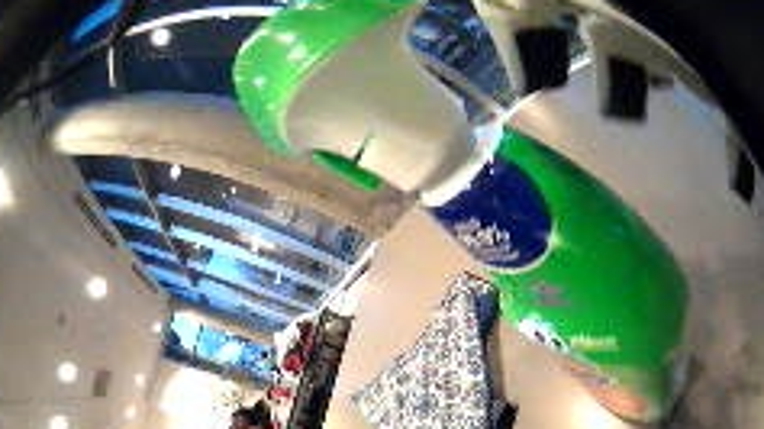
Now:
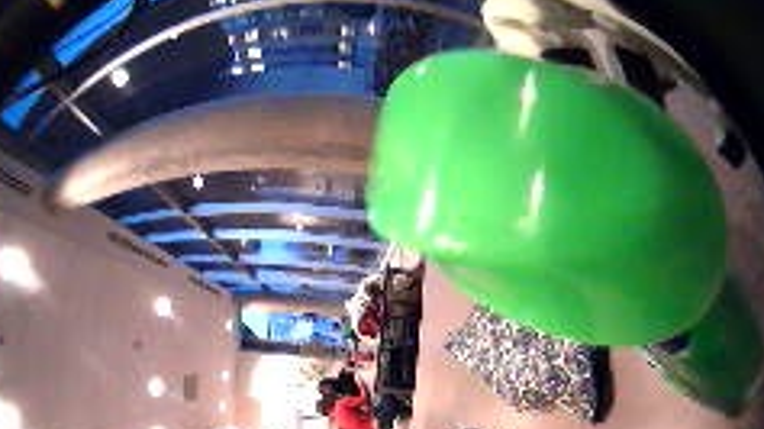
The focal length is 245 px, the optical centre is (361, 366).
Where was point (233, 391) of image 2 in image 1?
[146, 399]
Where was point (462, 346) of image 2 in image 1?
[368, 401]
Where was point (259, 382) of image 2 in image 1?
[173, 395]
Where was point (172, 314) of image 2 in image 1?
[104, 298]
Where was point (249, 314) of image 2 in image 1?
[181, 322]
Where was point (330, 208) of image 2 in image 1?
[289, 238]
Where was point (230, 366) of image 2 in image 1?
[148, 370]
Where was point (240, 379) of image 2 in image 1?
[155, 387]
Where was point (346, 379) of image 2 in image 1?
[262, 411]
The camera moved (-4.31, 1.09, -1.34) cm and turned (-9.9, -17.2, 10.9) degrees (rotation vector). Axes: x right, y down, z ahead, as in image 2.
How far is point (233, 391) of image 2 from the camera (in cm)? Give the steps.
In image 1: (146, 399)
Lens distortion: too large to triangulate
Estimated depth ≈ 617.9 cm
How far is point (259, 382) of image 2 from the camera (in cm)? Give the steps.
In image 1: (173, 395)
Lens distortion: too large to triangulate
Estimated depth ≈ 617.4 cm
